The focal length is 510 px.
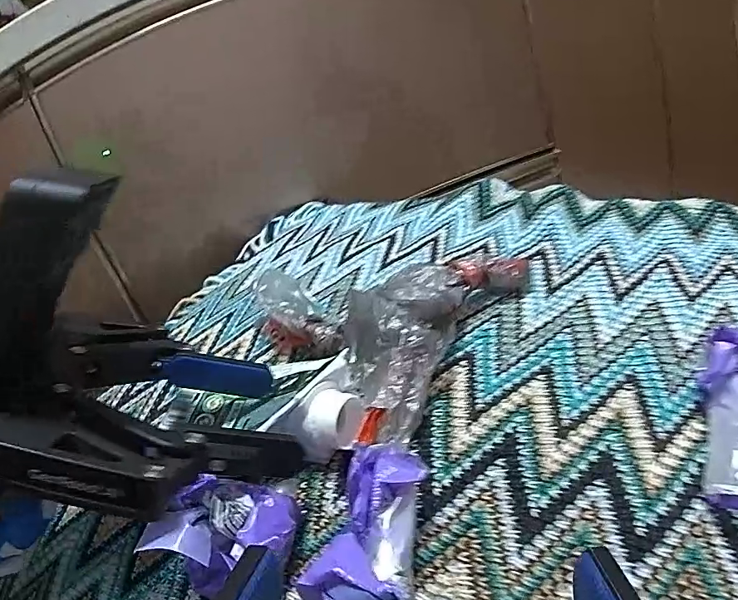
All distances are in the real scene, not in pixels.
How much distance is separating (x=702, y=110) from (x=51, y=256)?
3.417 feet

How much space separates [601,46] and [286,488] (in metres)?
0.740

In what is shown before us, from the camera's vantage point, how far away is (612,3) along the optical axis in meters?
0.622

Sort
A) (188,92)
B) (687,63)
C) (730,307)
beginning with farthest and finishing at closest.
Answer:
(687,63) → (188,92) → (730,307)

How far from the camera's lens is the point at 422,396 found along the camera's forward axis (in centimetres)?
23.0

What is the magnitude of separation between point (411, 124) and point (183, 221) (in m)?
0.274

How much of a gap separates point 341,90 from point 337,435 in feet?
1.394

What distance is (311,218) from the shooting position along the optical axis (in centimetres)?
51.4

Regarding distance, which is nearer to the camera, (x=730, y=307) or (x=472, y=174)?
(x=730, y=307)

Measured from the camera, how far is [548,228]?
0.356m

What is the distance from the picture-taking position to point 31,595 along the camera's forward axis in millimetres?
210

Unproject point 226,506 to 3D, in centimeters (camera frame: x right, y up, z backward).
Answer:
(-5.6, -7.6, -17.9)

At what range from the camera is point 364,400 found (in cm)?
22.6

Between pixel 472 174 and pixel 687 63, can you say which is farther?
pixel 687 63

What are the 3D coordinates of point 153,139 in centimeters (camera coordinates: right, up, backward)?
(-21.2, 16.8, -45.9)

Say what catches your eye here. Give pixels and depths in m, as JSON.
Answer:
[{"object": "purple wrapper", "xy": [370, 543], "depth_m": 0.160}]

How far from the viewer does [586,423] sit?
0.205m

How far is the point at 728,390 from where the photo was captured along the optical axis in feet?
0.554
